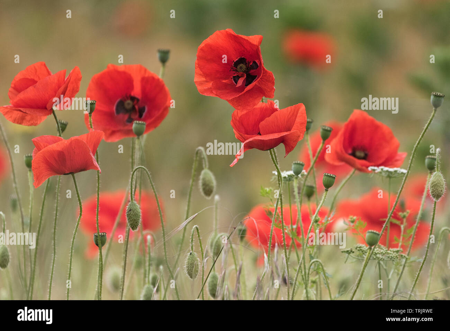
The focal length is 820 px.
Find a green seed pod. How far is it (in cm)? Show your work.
Pixel: (133, 215)
Endpoints: (133, 200), (134, 230)
Apparent span = √((134 − 133)² + (230 − 200)²) = 30 px
True span ≈ 2.0 cm
Distance = focal length × true span / apparent span = 820 × 2.0 / 30 = 54.7 cm
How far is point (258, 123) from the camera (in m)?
0.563
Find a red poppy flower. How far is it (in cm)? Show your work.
Pixel: (379, 215)
Endpoints: (340, 202), (429, 231)
Apparent span = √((429 − 340)² + (231 − 202)²) = 94 px
True span ≈ 7.8 cm
Distance = focal length × true span / apparent span = 820 × 7.8 / 94 = 68.0 cm
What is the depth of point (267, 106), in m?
0.561
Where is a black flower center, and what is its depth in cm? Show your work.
Pixel: (130, 108)
Endpoints: (117, 101), (143, 115)
Apparent span = √((143 − 117)² + (115 − 101)²) = 30 px
True span ≈ 2.3 cm
Distance = focal length × true span / apparent span = 820 × 2.3 / 30 = 62.9 cm
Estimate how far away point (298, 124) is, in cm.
54.3
